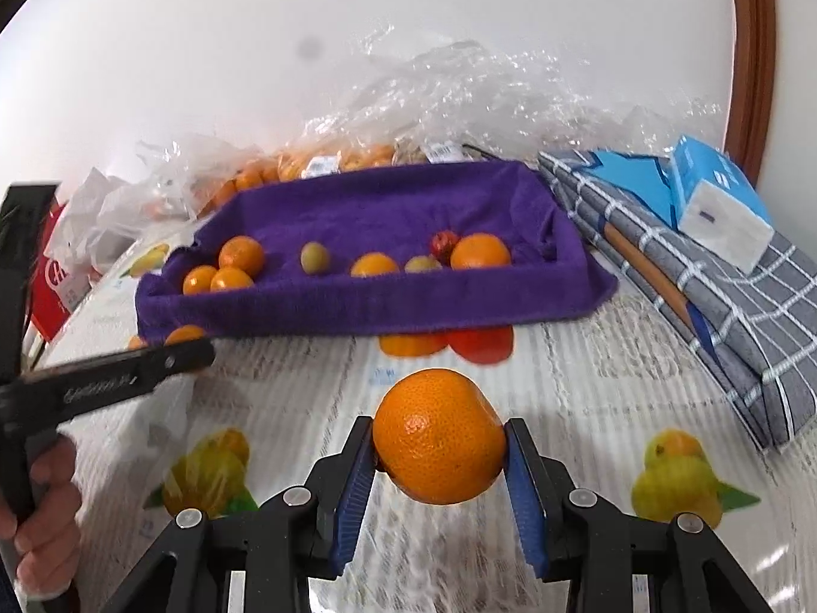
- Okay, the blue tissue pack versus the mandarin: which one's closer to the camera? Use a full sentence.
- Of the blue tissue pack and the mandarin, the camera is closer to the mandarin.
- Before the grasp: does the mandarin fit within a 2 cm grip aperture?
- no
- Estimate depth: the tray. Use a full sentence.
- The z-distance from the camera to the tray is 22.1 cm.
